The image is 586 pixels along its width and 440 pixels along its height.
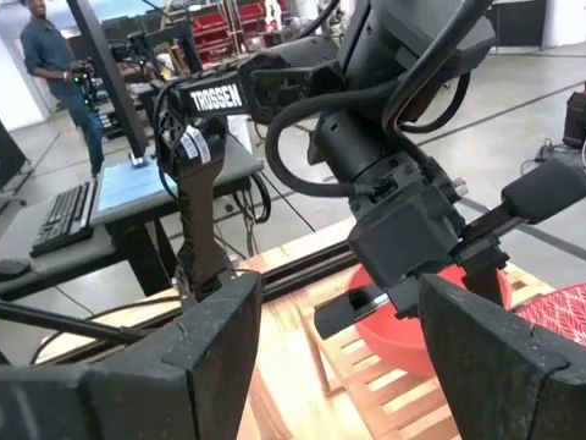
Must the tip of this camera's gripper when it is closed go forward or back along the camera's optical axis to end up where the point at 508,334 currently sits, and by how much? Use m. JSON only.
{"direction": "back", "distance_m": 0.040}

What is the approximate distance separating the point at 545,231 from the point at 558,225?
0.318ft

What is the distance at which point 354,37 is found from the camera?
0.772ft

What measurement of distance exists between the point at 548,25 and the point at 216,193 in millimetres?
5834

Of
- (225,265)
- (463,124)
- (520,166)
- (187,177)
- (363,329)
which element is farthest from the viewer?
(463,124)

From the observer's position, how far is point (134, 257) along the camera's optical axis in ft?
3.44

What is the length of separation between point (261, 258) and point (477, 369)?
0.86 meters

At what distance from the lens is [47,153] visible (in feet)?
17.95

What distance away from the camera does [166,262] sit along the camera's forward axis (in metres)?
1.12

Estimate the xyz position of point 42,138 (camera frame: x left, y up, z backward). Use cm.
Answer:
(361.9, 117.1, -577.6)

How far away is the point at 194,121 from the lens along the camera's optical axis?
0.50 m

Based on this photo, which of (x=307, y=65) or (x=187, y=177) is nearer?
(x=307, y=65)

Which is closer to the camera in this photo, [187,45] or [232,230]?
[187,45]

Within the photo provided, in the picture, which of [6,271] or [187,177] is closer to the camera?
[187,177]

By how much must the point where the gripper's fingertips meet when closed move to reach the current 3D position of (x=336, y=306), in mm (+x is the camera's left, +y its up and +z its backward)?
(-17, -42, -171)

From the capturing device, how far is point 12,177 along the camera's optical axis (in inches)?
182.98

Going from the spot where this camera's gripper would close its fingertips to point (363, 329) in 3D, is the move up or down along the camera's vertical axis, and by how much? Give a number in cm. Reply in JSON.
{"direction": "down", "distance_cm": 7.8}

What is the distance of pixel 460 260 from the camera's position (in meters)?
0.24

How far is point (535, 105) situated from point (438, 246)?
4.31 m

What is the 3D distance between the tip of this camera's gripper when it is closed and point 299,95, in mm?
197

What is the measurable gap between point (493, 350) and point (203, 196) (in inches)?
22.47

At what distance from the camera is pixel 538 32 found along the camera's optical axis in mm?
5111

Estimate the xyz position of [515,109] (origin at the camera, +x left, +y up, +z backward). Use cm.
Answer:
(-216.5, 107.3, -375.2)

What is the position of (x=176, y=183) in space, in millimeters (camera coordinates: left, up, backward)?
(164, 51, -563)

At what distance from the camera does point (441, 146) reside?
11.077ft

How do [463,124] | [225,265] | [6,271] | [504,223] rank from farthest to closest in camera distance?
[463,124], [6,271], [225,265], [504,223]

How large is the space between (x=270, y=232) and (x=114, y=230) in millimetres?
1768
